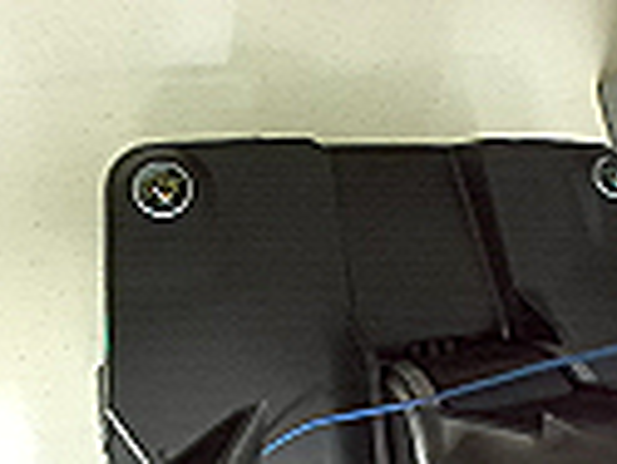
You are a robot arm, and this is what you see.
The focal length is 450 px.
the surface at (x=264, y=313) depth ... 42.8 cm
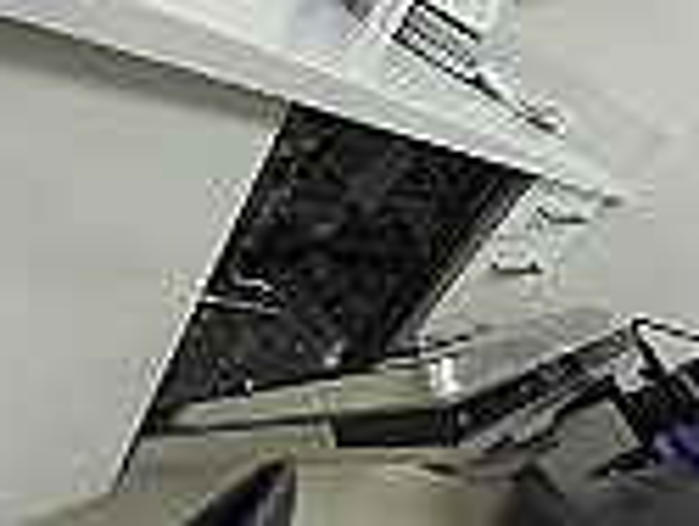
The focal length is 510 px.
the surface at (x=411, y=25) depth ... 109.9 cm
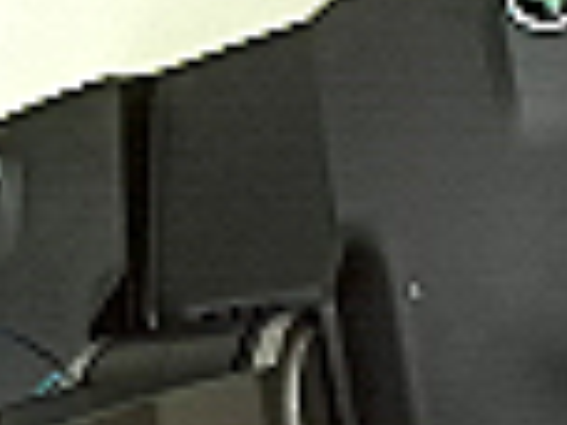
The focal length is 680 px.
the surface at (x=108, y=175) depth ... 58.8 cm
